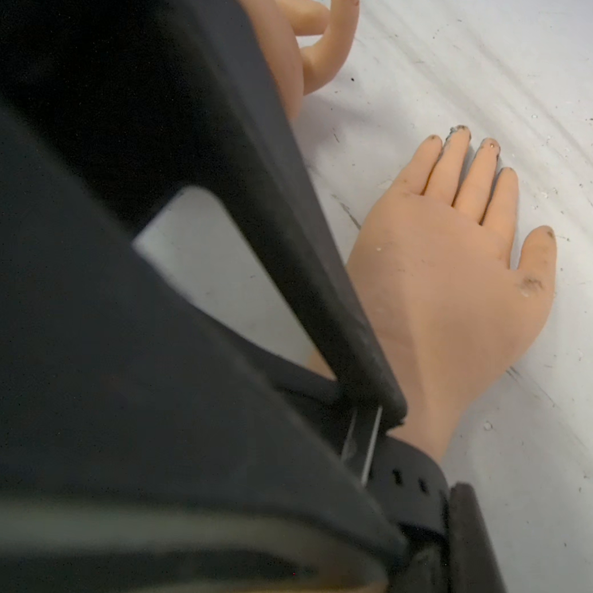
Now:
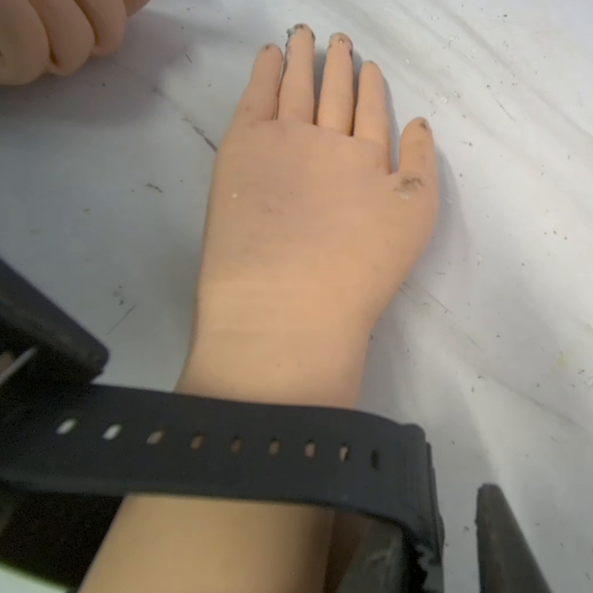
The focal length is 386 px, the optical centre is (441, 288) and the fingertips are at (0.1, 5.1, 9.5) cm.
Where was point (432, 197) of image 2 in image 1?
[549, 298]
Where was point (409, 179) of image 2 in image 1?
[531, 279]
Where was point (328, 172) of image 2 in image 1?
[459, 250]
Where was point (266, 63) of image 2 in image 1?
[428, 149]
